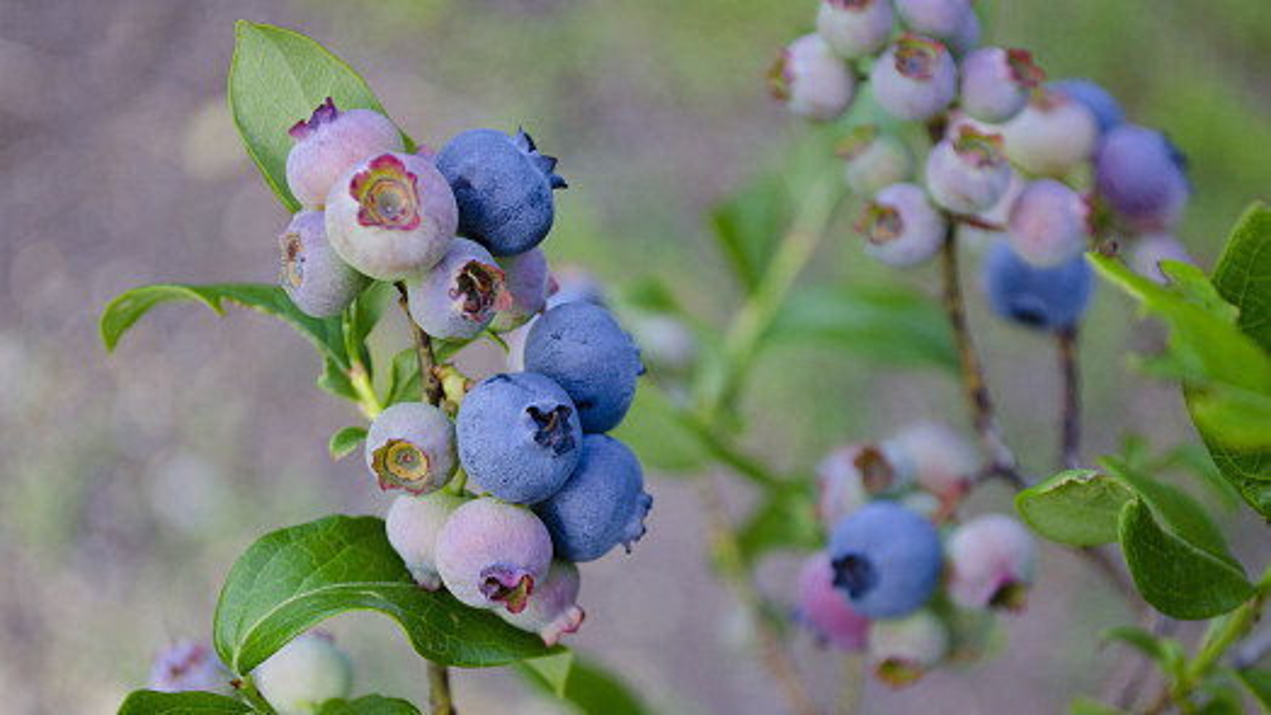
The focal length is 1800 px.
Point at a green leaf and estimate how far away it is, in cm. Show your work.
Location: (345, 585)
Edges: (226, 578), (542, 643)
Apparent size = sqrt((542 - 226)^2 + (643 - 578)^2) = 323 px
Actual size: about 3.8 cm
Distance from the camera = focal length * actual size / apparent size = 1800 * 3.8 / 323 = 21.2 cm
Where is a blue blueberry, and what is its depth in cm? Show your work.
Location: (585, 362)
Edges: (549, 311), (624, 415)
Apparent size = sqrt((624 - 549)^2 + (415 - 311)^2) = 128 px
Actual size: about 1.5 cm
Distance from the camera = focal length * actual size / apparent size = 1800 * 1.5 / 128 = 21.1 cm
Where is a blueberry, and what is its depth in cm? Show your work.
Location: (517, 437)
Edges: (498, 376), (539, 500)
Apparent size = sqrt((539 - 498)^2 + (500 - 376)^2) = 131 px
Actual size: about 1.4 cm
Distance from the camera = focal length * actual size / apparent size = 1800 * 1.4 / 131 = 19.2 cm
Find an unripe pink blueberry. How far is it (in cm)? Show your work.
Location: (391, 216)
Edges: (328, 226), (457, 207)
Apparent size = sqrt((457 - 328)^2 + (226 - 207)^2) = 130 px
Actual size: about 1.4 cm
Distance from the camera = focal length * actual size / apparent size = 1800 * 1.4 / 130 = 19.4 cm
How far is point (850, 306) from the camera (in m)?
0.35
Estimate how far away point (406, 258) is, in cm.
19.6
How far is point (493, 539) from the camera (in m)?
0.20
